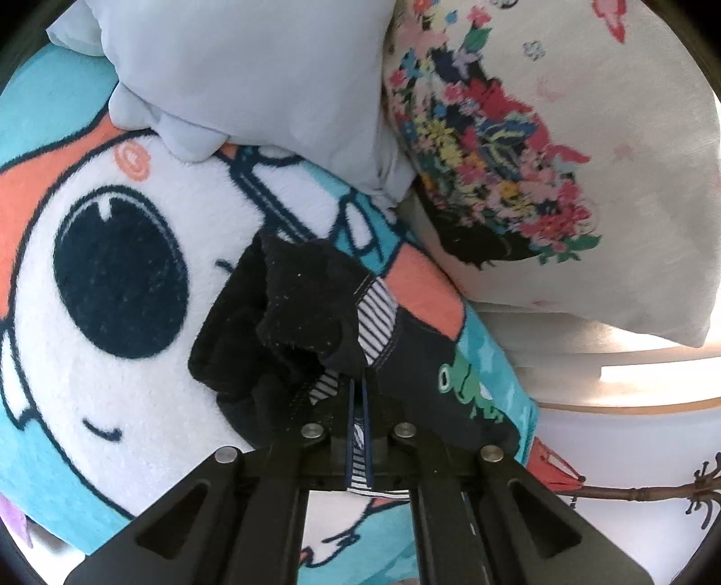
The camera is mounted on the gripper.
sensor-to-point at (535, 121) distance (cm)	9
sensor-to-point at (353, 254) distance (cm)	22
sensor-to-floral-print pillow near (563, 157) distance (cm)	9
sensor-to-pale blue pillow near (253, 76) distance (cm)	10
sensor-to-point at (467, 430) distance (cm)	30
